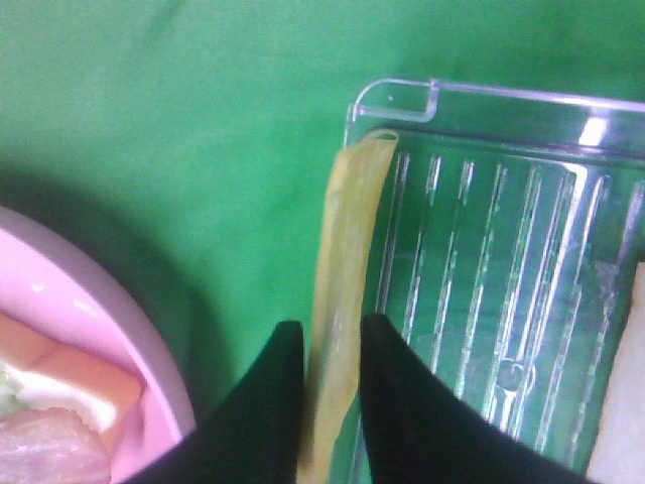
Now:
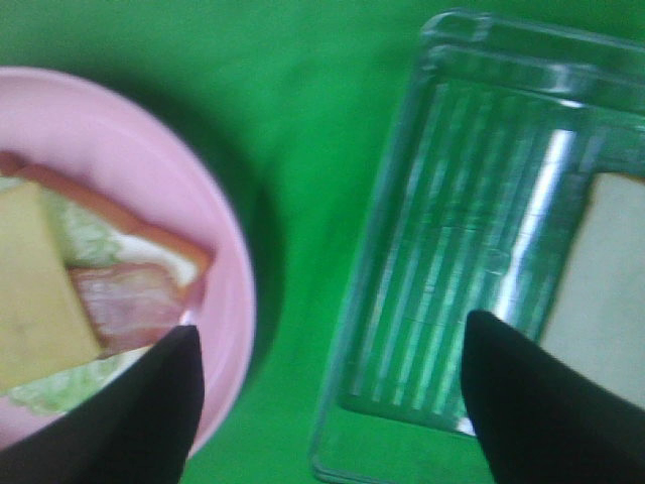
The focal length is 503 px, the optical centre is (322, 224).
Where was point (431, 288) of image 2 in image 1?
hidden
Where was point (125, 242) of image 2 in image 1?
[24, 381]
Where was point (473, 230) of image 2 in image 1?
[477, 336]
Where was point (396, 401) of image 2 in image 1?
out of view
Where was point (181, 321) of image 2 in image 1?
[117, 457]
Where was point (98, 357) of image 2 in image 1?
out of view
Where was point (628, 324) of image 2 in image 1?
out of view
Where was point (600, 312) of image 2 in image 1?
out of view
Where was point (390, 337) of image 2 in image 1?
hidden
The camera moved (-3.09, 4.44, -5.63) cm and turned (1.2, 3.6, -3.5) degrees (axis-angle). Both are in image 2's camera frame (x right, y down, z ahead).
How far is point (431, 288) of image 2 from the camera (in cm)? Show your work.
Same point in image 1: hidden, so can't triangulate
Estimated depth ≈ 25.1 cm
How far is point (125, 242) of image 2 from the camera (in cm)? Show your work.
Same point in image 1: (24, 381)
Lens distortion: small
Without the rotation = (24, 381) rotated by (-1.2, -3.6, 3.5) degrees = (-33, 379)
Disparity in x = -33 − 125 = -158 px
Pixels from centre = -33 − 322 = -355 px
Depth = (focal length × move right − pixels from centre × move ahead) ÷ disparity = (503 × (-3.09) − (-355) × (-5.63)) ÷ (-158) = (-1554.27 − 1998.65) ÷ (-158) = -3552.92 ÷ (-158) = 22.5 cm
